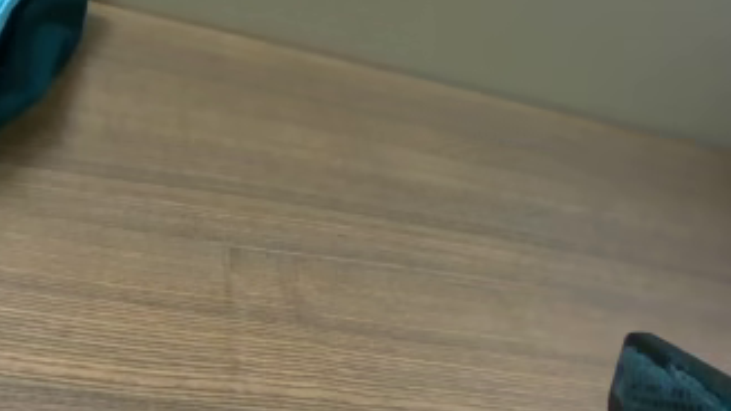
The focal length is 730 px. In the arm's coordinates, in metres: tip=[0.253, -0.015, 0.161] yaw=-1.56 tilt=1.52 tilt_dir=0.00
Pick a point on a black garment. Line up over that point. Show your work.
Black garment: pixel (16, 63)
Where the gripper would land: below the image
Offset right in the image ≈ -0.107 m
Offset up in the image ≈ 0.305 m
Image right, in the arm's axes = (cos(yaw), sin(yaw)) = (cos(-1.56), sin(-1.56)) = (0.011, -1.000)
Image up, in the arm's axes = (-sin(yaw), cos(yaw)) = (1.000, 0.011)
Move = offset right · image right + offset up · image up = -0.107 · (0.011, -1.000) + 0.305 · (1.000, 0.011) = (0.304, 0.110) m
Target = tip + move = (0.253, -0.015) + (0.304, 0.110) = (0.557, 0.095) m
Distance to move = √(0.304² + 0.110²) = 0.323 m
Lined up already (within 0.02 m)? 0.323 ≥ 0.02, so no
